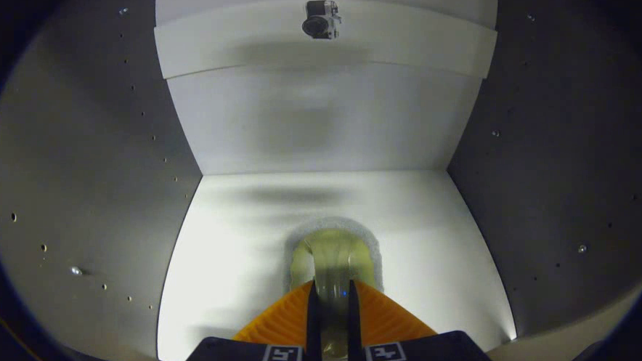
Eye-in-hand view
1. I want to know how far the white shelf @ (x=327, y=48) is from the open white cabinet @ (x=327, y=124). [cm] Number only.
9.7
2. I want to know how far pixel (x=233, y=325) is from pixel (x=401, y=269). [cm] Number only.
17.4
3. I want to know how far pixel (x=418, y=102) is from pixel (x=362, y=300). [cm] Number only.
22.6
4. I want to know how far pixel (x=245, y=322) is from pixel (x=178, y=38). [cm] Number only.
31.5
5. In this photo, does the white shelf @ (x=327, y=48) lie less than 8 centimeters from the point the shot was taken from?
No.
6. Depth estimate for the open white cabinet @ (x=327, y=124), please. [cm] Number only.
25.6
